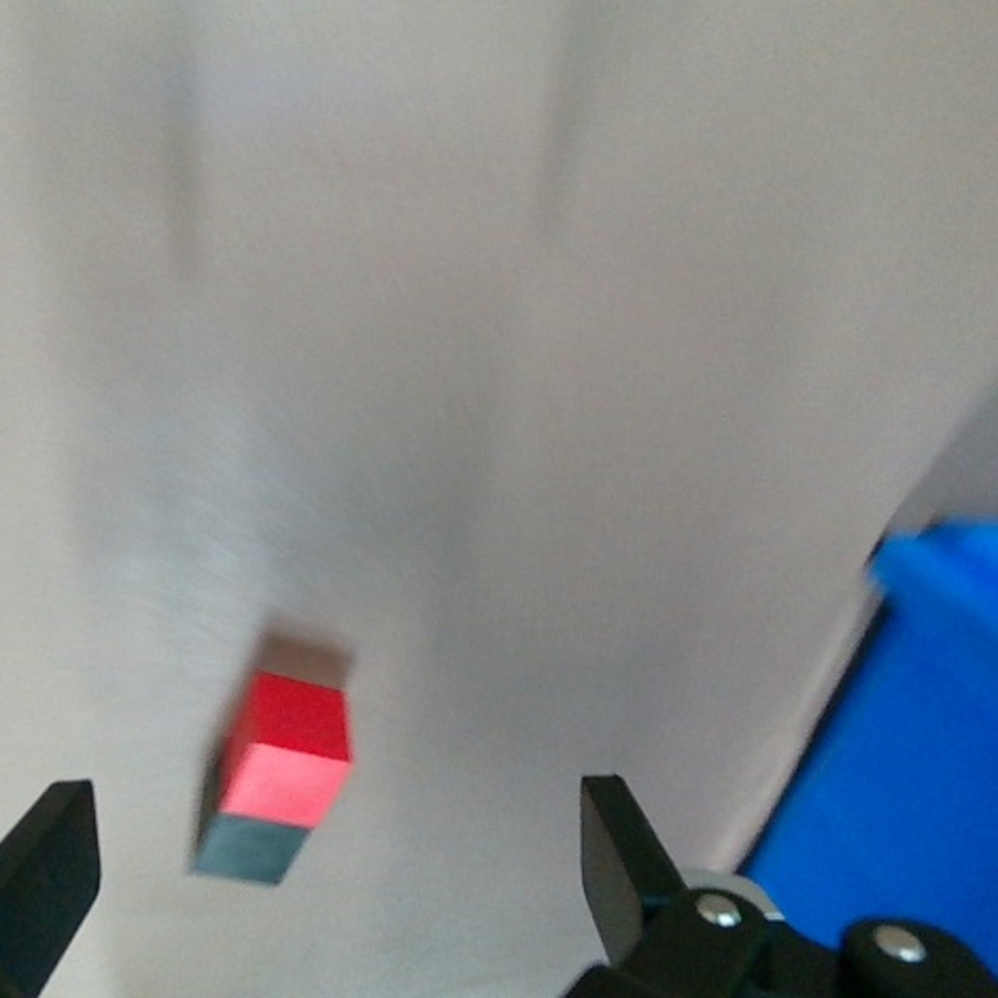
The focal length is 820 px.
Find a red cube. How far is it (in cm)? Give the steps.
Position in the image: (287, 754)
Edges: (273, 820), (305, 681)
Size in pixels = √((305 − 273)² + (820 − 681)²) = 143 px
Actual size ≈ 4.8 cm
Distance = focal length × actual size / size in pixels = 820 × 4.8 / 143 = 27.5 cm
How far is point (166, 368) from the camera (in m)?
0.236
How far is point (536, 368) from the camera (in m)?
0.250
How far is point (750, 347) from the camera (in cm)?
25.6
